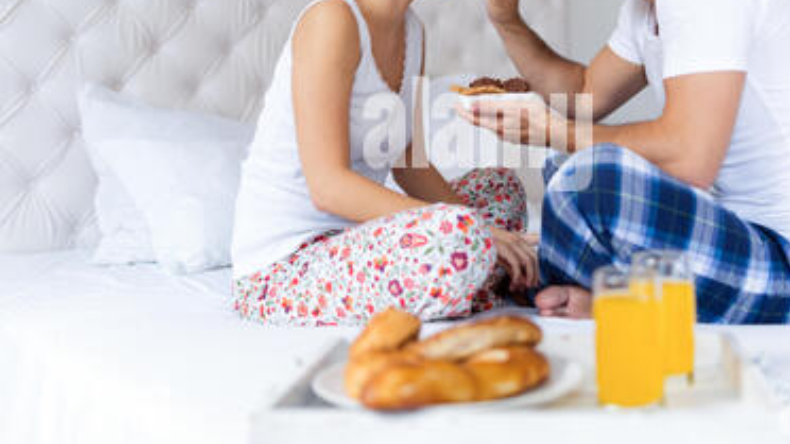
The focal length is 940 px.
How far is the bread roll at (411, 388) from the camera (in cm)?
70.0
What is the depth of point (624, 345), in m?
0.779
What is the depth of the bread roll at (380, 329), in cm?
79.5
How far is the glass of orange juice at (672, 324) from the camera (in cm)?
83.9
